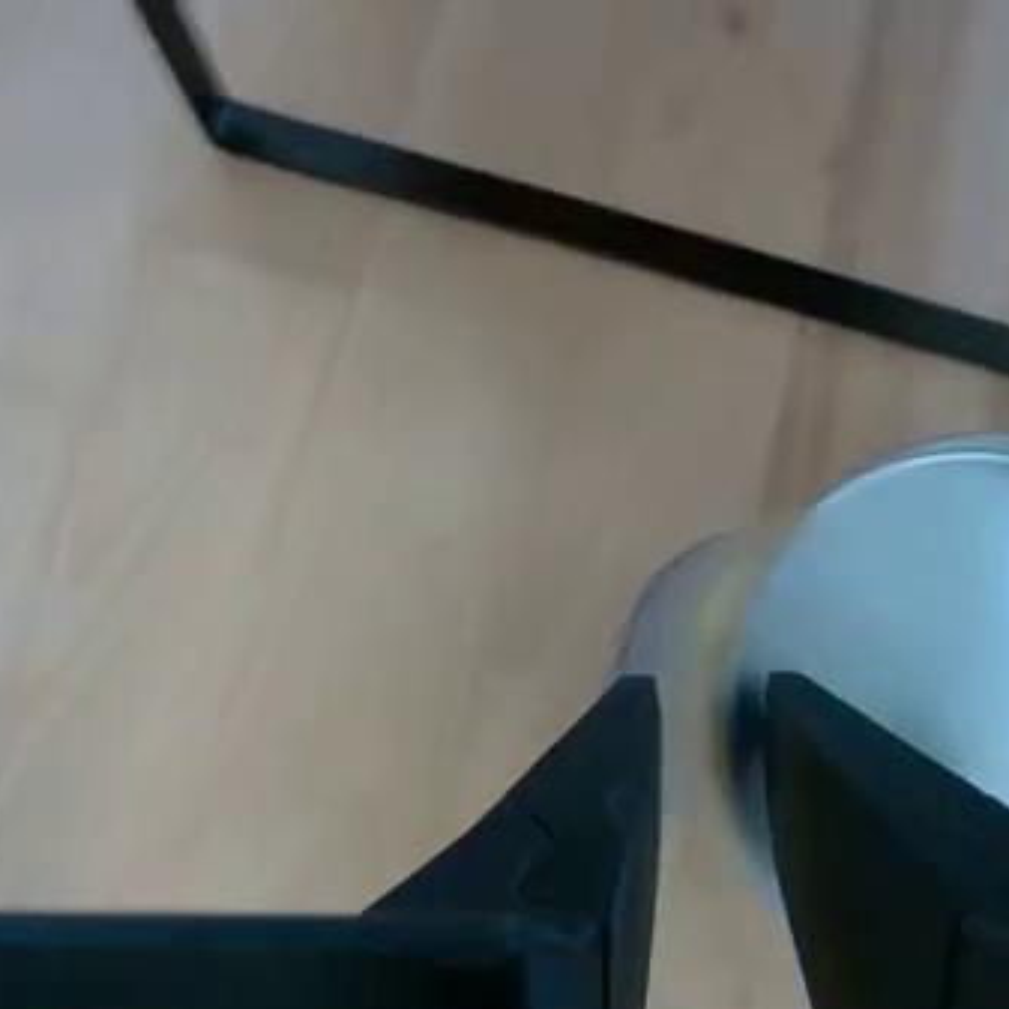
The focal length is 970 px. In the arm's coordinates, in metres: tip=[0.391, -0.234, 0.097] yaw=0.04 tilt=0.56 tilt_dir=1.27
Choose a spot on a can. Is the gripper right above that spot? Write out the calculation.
Can: at (998, 588)
Where the gripper would land: (690, 718)
Offset right in the image ≈ 0.037 m
Offset up in the image ≈ 0.016 m
Image right, in the arm's axes = (cos(yaw), sin(yaw)) = (cos(0.04), sin(0.04)) = (0.999, 0.040)
Image up, in the arm's axes = (-sin(yaw), cos(yaw)) = (-0.040, 0.999)
Move = offset right * image right + offset up * image up = 0.037 * (0.999, 0.040) + 0.016 * (-0.040, 0.999) = (0.036, 0.017) m
Target = tip + move = (0.391, -0.234) + (0.036, 0.017) = (0.427, -0.217) m
Distance to move = sqrt(0.036^2 + 0.017^2) = 0.040 m
Lined up (within 0.02 m)? 0.040 >= 0.02, so no
